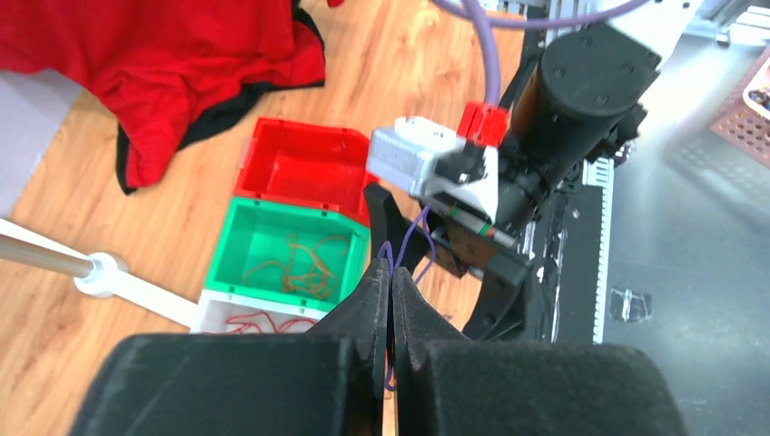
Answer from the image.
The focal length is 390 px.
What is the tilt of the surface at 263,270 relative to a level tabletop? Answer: 3 deg
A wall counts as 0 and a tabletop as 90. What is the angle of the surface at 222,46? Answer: 23 deg
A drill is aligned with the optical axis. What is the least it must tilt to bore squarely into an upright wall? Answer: 71 deg
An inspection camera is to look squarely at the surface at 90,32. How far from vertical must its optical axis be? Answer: 87 deg
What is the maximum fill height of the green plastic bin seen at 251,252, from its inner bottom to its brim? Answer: 78 millimetres
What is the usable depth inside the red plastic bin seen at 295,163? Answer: 76 millimetres
